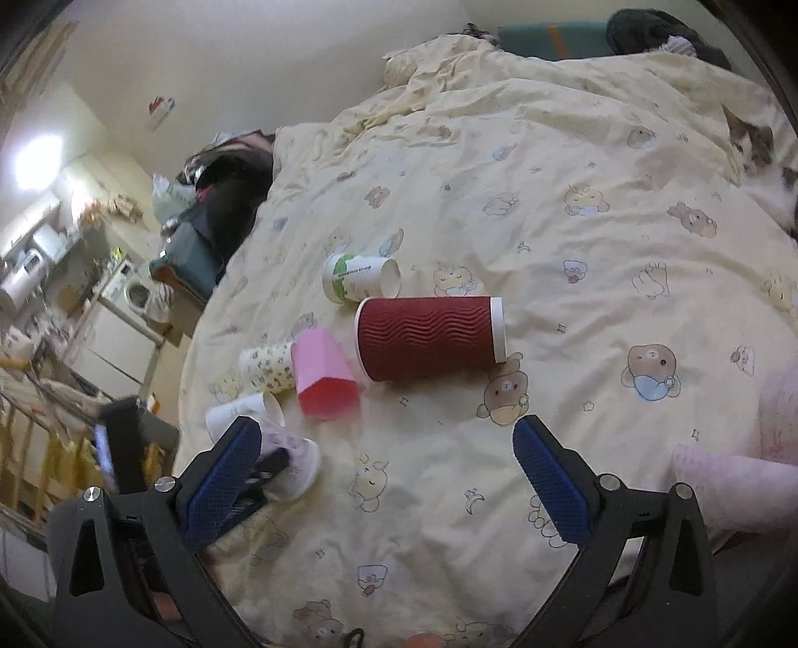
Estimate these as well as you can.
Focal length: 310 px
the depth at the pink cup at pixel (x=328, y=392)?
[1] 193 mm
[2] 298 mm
2
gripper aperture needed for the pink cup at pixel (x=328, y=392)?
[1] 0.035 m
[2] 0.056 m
2
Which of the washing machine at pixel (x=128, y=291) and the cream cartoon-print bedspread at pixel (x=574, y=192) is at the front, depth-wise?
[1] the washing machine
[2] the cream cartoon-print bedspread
2
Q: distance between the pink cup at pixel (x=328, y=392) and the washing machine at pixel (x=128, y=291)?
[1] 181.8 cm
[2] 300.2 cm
2
